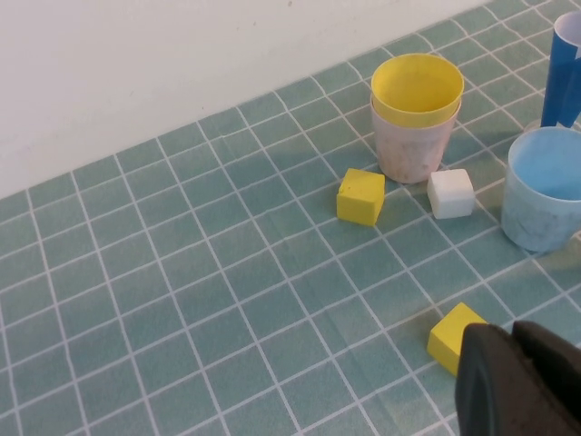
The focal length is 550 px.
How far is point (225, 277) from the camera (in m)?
0.502
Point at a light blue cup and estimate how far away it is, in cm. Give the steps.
Pixel: (541, 204)
Opposite edges: (541, 128), (541, 251)
Span in the image = 251 − 128 = 123 px
True span ≈ 10.2 cm
Depth = focal length × true span ÷ span in the image = 550 × 10.2 ÷ 123 = 45.6 cm
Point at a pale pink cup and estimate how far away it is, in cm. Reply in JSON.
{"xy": [410, 153], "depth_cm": 50.0}
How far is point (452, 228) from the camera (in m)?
0.505
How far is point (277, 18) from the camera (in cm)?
60.2
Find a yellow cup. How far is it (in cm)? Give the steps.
Pixel: (416, 86)
Opposite edges: (372, 90), (462, 90)
Span in the image = 462 − 372 = 90 px
True span ≈ 7.6 cm
Depth = focal length × true span ÷ span in the image = 550 × 7.6 ÷ 90 = 46.4 cm
